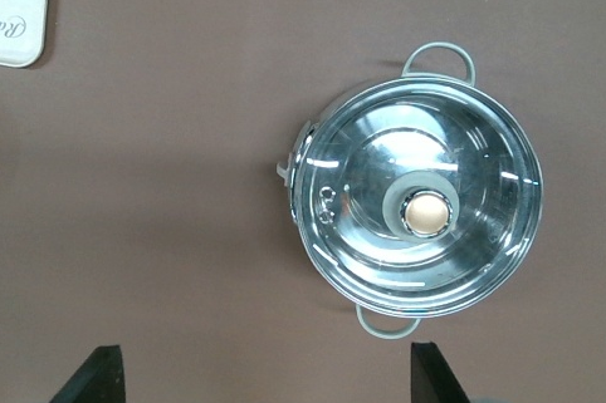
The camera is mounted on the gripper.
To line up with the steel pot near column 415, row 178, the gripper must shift right.
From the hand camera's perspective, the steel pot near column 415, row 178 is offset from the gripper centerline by 0.9 in up.
